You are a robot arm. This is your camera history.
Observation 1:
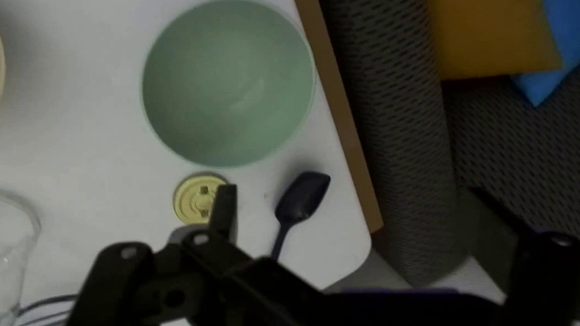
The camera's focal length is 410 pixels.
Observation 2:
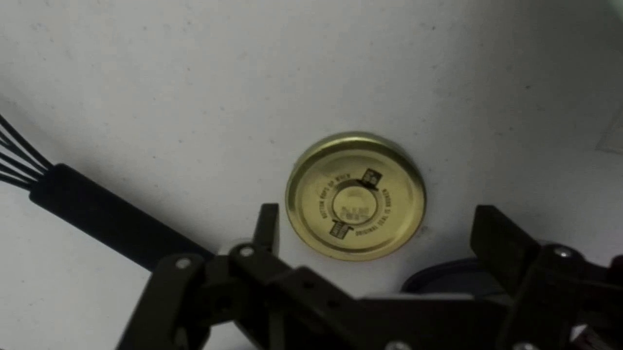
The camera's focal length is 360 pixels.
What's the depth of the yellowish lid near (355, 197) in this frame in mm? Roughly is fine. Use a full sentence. Seen from the camera, the yellowish lid near (355, 197) lies at a depth of 168 mm.
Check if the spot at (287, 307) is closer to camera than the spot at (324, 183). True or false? true
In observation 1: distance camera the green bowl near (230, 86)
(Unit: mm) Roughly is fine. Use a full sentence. The picture puts the green bowl near (230, 86) at a depth of 395 mm.
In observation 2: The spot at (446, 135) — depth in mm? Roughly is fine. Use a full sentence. The spot at (446, 135) sits 160 mm from the camera.
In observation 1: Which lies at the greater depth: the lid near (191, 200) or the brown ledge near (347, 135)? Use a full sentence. Between the lid near (191, 200) and the brown ledge near (347, 135), the greater distance from the camera belongs to the brown ledge.
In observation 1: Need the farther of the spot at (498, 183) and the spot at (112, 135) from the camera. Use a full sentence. Of the two, the spot at (498, 183) and the spot at (112, 135), the farther is the spot at (498, 183).
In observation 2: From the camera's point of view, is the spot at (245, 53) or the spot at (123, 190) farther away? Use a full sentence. Given the spot at (123, 190) and the spot at (245, 53), the farther one from the lens is the spot at (123, 190).
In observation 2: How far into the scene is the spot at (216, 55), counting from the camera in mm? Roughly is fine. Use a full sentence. Seen from the camera, the spot at (216, 55) lies at a depth of 154 mm.
